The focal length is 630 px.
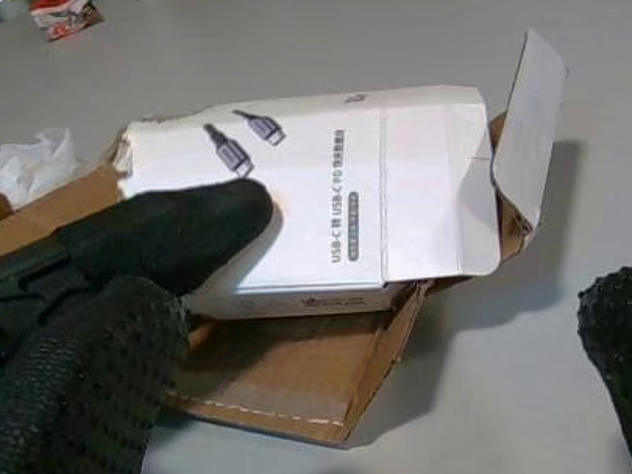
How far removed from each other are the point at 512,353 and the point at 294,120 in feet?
0.32

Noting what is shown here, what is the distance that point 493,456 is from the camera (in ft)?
0.47

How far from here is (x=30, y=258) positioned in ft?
0.47

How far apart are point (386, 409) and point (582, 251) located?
3.21 inches

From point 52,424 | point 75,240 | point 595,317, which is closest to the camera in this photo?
point 52,424

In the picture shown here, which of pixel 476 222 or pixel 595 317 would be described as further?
pixel 476 222

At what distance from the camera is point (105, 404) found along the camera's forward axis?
0.08 m

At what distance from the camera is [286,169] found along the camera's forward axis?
0.19 metres

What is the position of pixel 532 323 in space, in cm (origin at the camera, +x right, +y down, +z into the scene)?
(6.2, 2.5, 17.5)

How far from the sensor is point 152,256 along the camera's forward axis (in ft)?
0.50

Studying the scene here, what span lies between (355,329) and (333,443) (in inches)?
1.52

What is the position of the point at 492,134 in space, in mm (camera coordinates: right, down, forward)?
(53, -30, 184)

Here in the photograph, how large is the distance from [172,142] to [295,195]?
0.05 metres

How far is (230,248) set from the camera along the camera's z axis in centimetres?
16.9

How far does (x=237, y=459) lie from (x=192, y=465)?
13 millimetres

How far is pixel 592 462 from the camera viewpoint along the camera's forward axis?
0.14 m

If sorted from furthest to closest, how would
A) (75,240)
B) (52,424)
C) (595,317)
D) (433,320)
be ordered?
(433,320), (75,240), (595,317), (52,424)

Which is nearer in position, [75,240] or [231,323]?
[75,240]

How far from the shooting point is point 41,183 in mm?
314

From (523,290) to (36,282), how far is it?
0.13 m

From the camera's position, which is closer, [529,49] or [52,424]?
[52,424]

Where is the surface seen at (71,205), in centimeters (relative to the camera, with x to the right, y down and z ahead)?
(-8.0, -1.0, 20.6)

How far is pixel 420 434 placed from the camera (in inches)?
6.12
